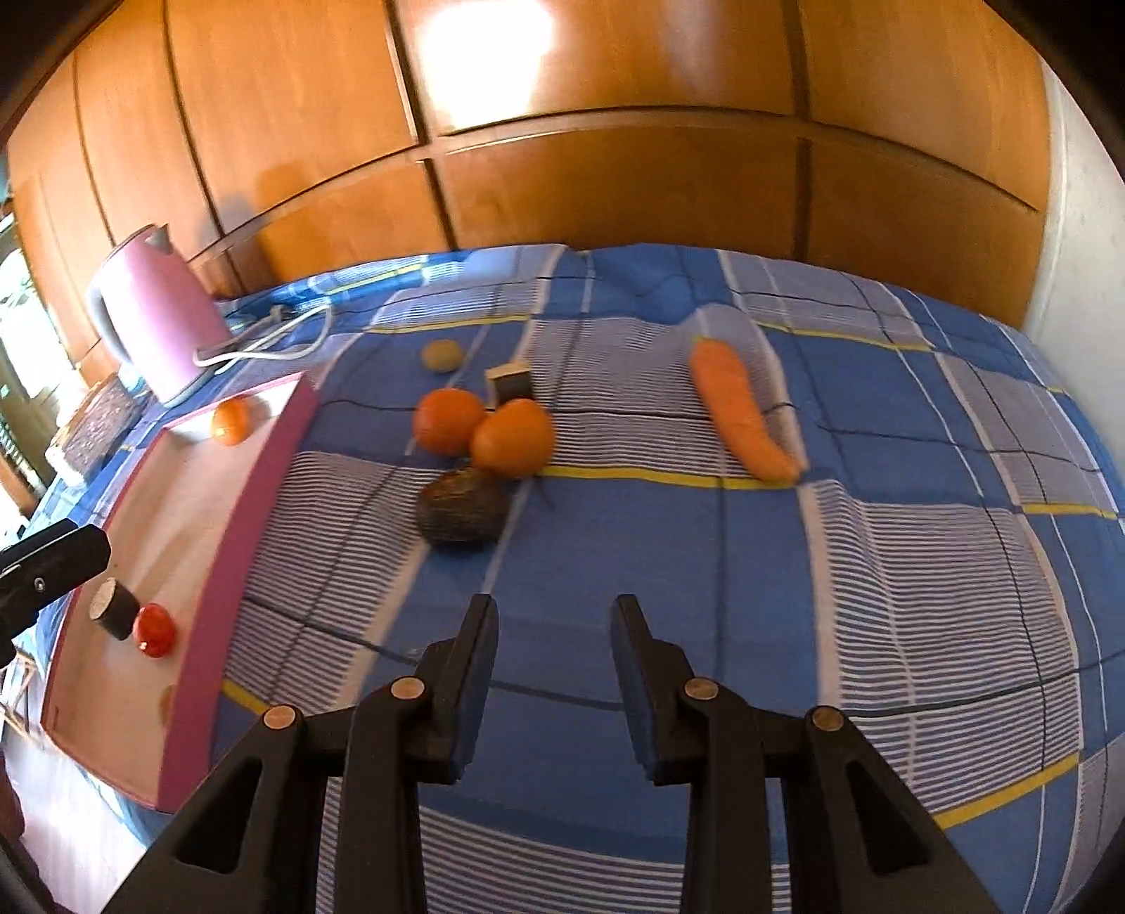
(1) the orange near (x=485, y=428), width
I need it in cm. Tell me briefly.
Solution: 3.7 centimeters
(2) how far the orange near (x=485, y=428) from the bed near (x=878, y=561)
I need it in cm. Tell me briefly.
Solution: Somewhere around 19.4 centimeters.
